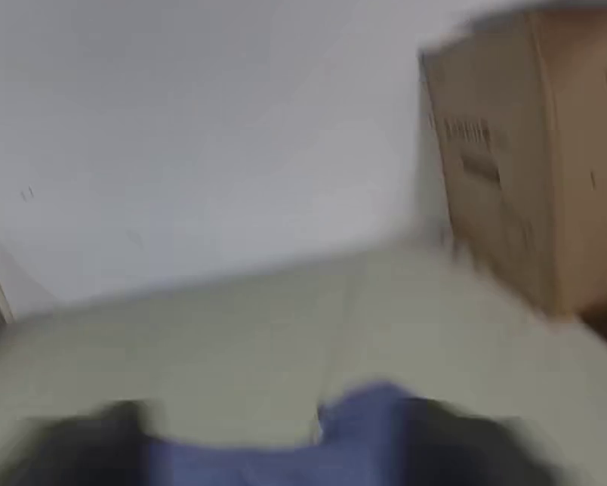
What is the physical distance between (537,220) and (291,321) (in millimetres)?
519

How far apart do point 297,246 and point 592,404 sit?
0.90m

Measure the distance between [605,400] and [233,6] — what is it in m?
1.18

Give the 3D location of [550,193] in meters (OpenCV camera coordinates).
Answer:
(0.382, -0.073, 0.591)

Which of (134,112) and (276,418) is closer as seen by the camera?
(276,418)

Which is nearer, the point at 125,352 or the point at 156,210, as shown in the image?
the point at 125,352

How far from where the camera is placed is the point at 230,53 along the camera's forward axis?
42.48 inches

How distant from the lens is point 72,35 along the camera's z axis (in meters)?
1.04

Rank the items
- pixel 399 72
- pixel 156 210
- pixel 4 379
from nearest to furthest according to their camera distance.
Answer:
pixel 4 379, pixel 399 72, pixel 156 210

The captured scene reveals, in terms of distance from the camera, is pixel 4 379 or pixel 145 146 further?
pixel 145 146

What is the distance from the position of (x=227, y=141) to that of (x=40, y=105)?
1.991 feet

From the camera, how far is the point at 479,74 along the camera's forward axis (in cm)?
74.3

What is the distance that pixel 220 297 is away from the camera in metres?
1.10

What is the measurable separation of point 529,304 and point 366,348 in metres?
0.32

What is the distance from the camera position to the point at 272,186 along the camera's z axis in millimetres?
1190

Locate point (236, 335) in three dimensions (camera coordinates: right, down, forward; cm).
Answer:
(-13.8, 19.5, 87.7)

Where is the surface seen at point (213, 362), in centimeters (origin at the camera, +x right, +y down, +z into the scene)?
(-17.0, 23.0, 79.0)

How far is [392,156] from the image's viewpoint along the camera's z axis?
46.16 inches

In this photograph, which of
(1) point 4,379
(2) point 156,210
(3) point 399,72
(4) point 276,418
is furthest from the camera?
(2) point 156,210

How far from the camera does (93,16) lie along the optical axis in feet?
3.36

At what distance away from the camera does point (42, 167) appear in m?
1.16

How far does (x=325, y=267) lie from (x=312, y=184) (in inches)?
9.25

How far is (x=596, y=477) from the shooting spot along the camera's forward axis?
35.7 cm
